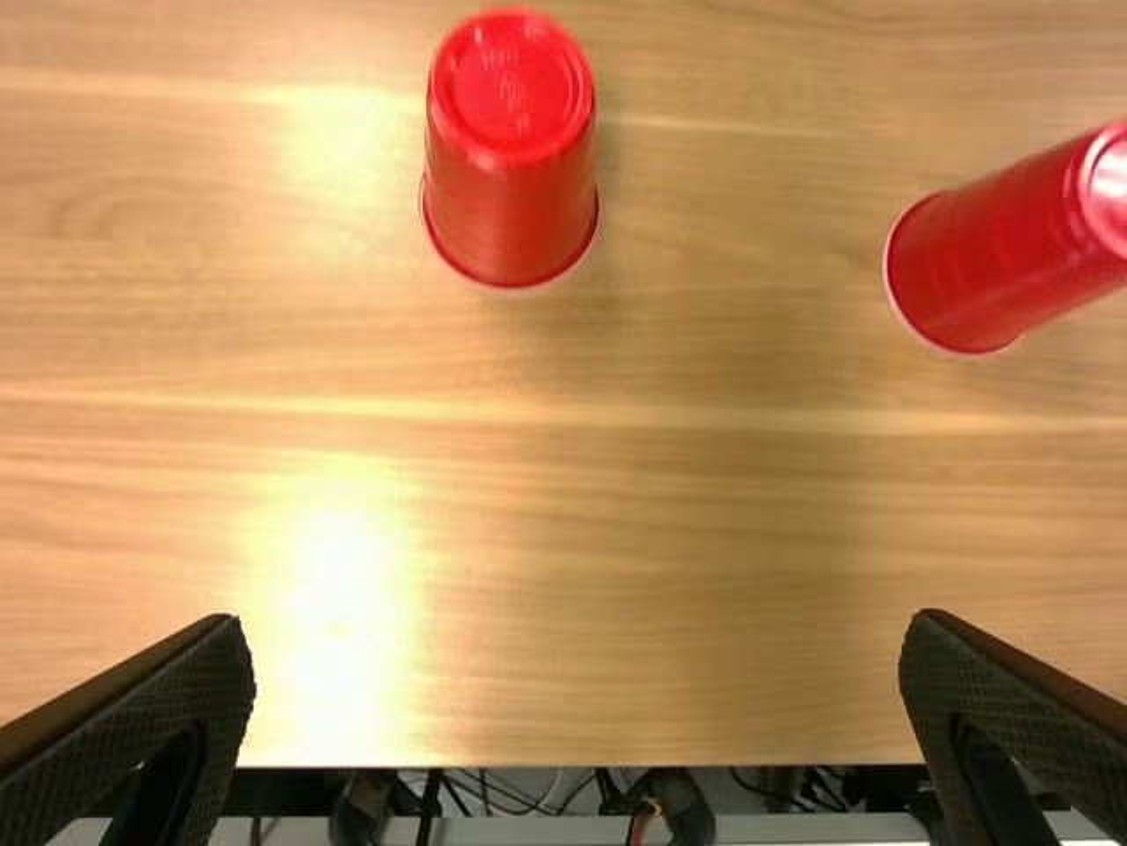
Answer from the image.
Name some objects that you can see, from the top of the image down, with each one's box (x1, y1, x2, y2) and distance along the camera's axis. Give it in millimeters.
1. red plastic cup: [421, 11, 599, 287], 275 mm
2. red plastic cup: [884, 120, 1127, 354], 328 mm

